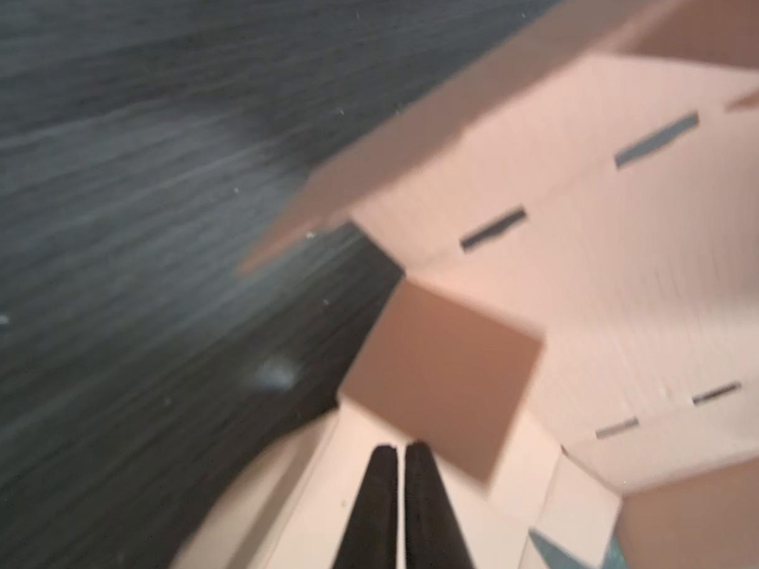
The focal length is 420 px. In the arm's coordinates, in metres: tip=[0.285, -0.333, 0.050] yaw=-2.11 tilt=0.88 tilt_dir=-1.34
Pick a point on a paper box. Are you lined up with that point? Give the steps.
Paper box: at (646, 214)
Going straight down, the gripper lands at: (318, 433)
Error right in the image ≈ 0.062 m
Error up in the image ≈ 0.057 m
Image right, in the arm's axes = (cos(yaw), sin(yaw)) = (cos(-2.11), sin(-2.11)) = (-0.513, -0.858)
Image up, in the arm's axes = (-sin(yaw), cos(yaw)) = (0.858, -0.513)
Move = error right × image right + error up × image up = 0.062 × (-0.513, -0.858) + 0.057 × (0.858, -0.513) = (0.017, -0.082) m
Goal = tip + move = (0.285, -0.333) + (0.017, -0.082) = (0.302, -0.415) m
Distance to move = √(0.017² + (-0.082)²) = 0.084 m
Lined up (within 0.02 m)? 0.084 ≥ 0.02, so no
